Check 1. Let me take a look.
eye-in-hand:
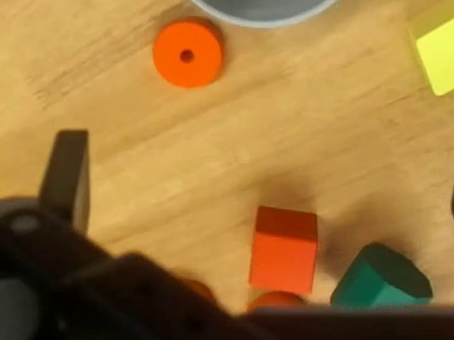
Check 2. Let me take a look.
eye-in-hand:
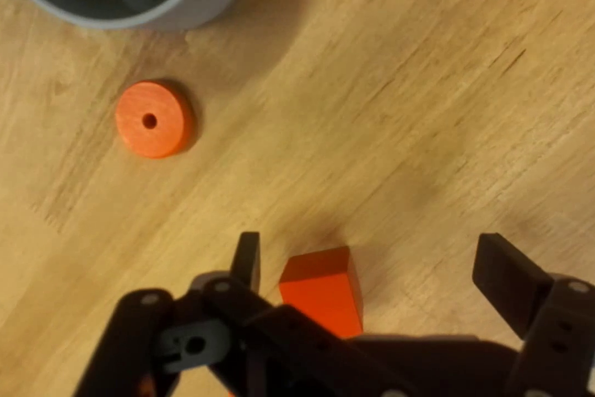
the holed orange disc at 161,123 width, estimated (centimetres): 3.7
